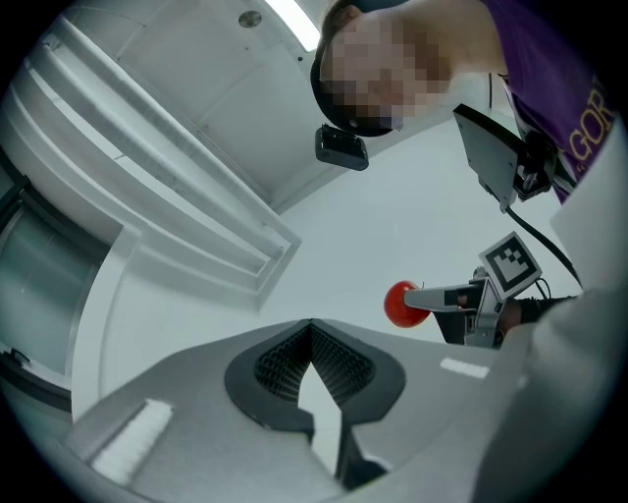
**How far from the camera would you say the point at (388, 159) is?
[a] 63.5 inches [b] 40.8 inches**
b

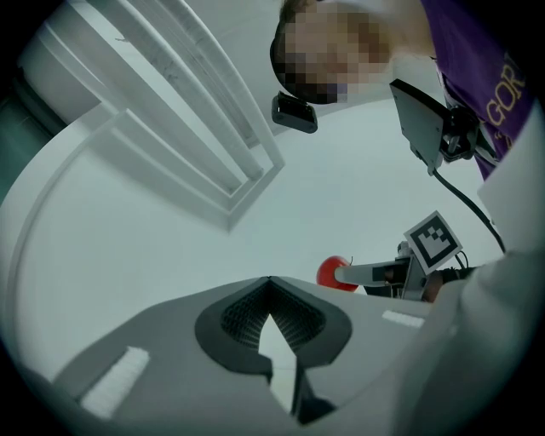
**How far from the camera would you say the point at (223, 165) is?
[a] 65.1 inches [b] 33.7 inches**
b

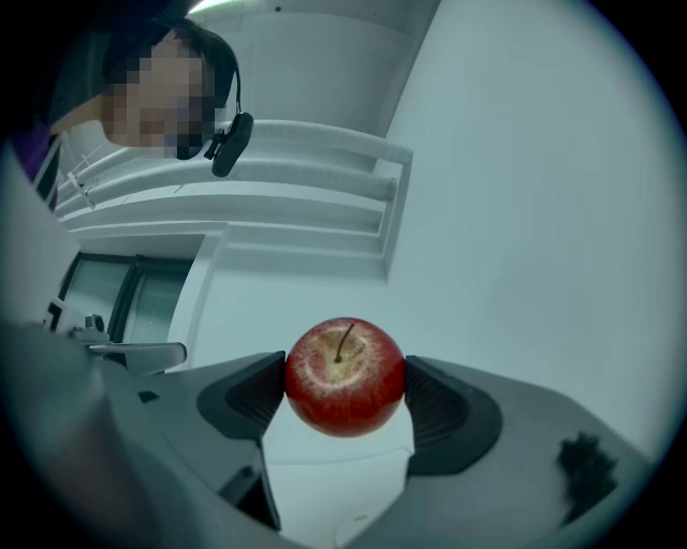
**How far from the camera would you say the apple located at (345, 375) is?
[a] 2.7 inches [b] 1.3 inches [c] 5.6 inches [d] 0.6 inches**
a

